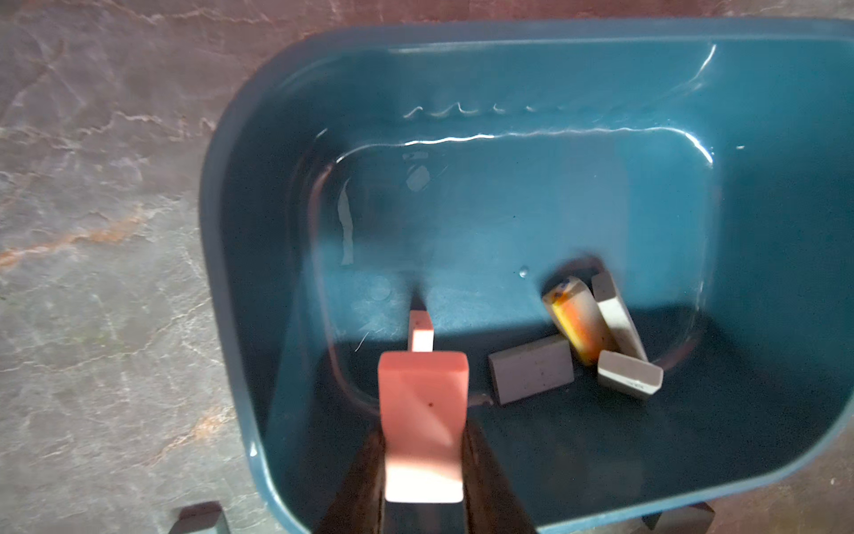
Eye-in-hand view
In the tool frame, the up-or-down offset from the tool line to the pink eraser located at (x=422, y=406) is 1.7cm up.
The axial distance from the jaws to the storage box located at (x=763, y=184) is 8.6cm.
On the wrist cam picture, the storage box located at (x=763, y=184) is away from where the fingers aim, vertically, by 5.5cm up.
Measured left/right from the fingertips, the storage box located at (x=763, y=184) sits 16.7cm right.
